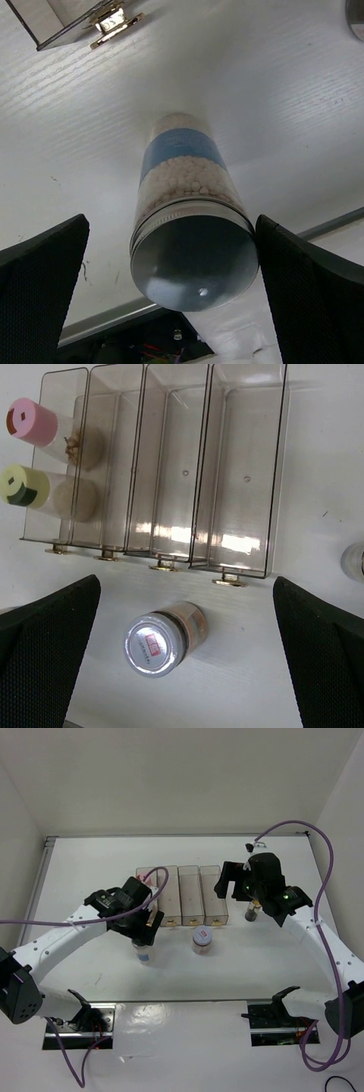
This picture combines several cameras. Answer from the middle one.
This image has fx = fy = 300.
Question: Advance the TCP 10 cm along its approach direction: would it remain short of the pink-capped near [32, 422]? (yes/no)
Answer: yes

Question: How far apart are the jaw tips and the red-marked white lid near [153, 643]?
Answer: Roughly 15.9 cm.

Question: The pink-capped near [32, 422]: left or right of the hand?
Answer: Left, that's it.

